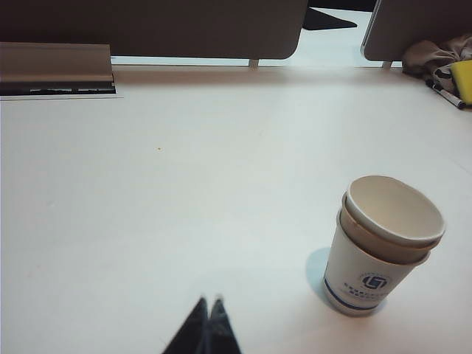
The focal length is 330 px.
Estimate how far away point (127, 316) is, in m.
0.278
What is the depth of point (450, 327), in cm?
31.1
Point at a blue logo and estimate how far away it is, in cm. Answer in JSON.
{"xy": [372, 282], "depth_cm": 26.9}
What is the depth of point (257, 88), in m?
0.696
